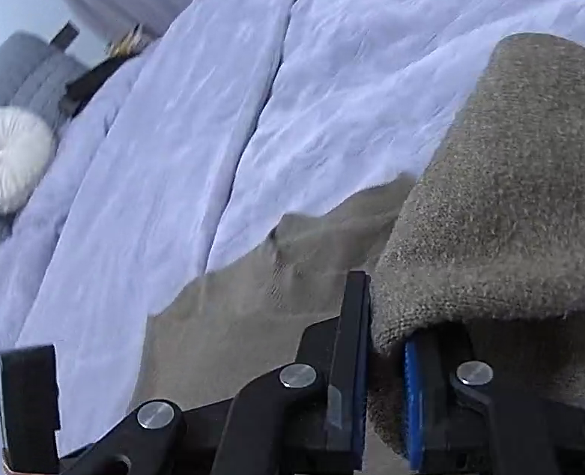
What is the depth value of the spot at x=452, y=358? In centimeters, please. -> About 8.6 centimeters.
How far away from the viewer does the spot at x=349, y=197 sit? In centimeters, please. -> 33.7 centimeters, roughly.
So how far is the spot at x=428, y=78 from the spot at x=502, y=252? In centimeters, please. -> Approximately 26.4 centimeters.
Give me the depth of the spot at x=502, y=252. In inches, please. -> 4.1 inches.
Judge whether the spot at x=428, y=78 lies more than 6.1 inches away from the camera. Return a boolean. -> true
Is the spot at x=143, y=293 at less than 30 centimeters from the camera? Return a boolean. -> false
